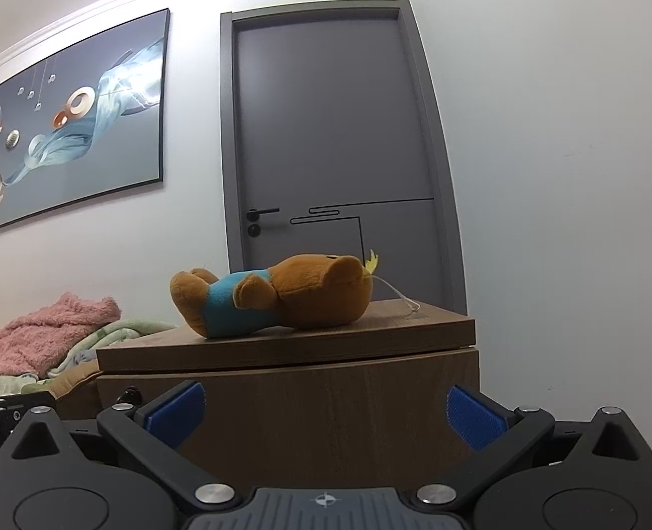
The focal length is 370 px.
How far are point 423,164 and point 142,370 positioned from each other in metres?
1.43

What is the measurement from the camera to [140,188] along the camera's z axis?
1.45 meters

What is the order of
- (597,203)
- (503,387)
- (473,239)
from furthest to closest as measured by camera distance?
(473,239) > (503,387) > (597,203)

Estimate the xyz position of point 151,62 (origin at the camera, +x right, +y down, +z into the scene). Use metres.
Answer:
(-0.810, -0.966, 1.442)

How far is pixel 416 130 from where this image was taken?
152.3cm

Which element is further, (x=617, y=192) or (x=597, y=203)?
(x=597, y=203)

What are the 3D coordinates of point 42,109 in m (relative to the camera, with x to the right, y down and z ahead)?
(-1.473, -0.854, 1.428)

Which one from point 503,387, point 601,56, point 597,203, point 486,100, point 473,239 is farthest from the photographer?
point 473,239

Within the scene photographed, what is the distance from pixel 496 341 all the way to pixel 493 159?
0.60m

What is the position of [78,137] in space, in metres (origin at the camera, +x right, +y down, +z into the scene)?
(-1.167, -0.632, 1.426)

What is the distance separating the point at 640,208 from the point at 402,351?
1.723ft

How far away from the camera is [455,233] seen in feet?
4.74

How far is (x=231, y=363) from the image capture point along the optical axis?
0.33 meters

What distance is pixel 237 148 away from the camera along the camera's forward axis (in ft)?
4.85

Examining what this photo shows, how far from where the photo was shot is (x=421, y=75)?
4.816ft

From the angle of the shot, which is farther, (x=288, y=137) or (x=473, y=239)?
(x=288, y=137)

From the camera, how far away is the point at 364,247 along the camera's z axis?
1504 millimetres

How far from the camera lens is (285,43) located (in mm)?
1524

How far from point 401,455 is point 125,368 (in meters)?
0.29

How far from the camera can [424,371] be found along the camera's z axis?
309 millimetres

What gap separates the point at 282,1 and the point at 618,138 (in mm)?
1614

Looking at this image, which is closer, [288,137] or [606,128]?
[606,128]

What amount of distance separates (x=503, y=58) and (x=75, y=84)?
187.6 cm
